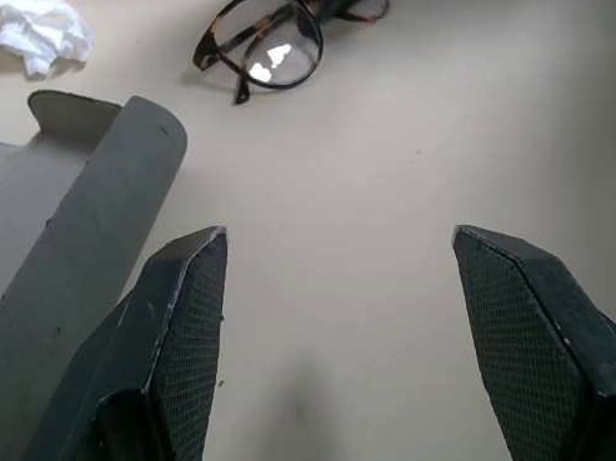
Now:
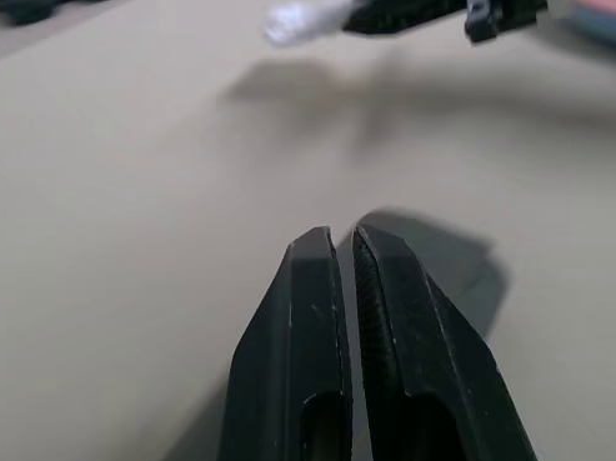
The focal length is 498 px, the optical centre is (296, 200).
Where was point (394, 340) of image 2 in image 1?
on the gripper
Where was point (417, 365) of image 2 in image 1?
on the gripper
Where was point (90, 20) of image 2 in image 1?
out of view
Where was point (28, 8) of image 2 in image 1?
out of view
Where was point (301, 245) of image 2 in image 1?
on the gripper
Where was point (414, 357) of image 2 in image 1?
on the gripper
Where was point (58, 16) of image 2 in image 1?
out of view
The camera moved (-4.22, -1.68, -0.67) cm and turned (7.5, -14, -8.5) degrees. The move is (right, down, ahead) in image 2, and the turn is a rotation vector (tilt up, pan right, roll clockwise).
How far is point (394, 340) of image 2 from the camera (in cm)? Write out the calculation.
In image 1: it moves with the camera, so can't triangulate
Depth ≈ 6.4 cm
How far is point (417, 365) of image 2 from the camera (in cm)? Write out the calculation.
In image 1: it moves with the camera, so can't triangulate
Depth ≈ 6.1 cm
